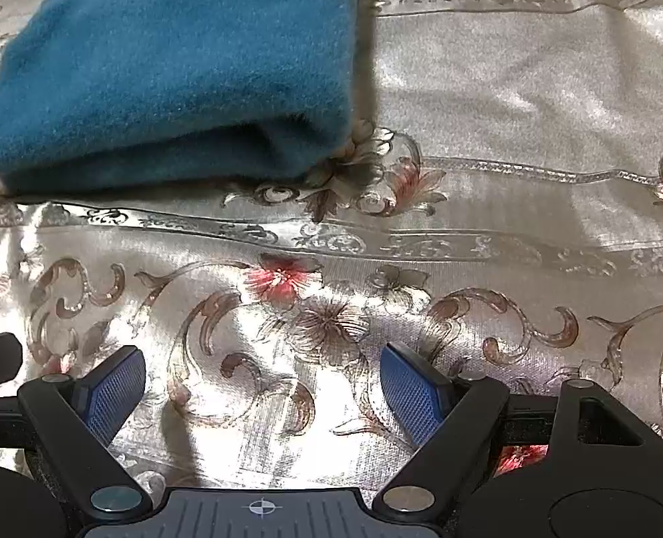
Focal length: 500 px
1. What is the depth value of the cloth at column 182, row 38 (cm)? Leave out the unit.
21.2
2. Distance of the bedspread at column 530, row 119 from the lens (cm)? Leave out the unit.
23.4
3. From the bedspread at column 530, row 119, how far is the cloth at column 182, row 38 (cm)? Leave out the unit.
17.8
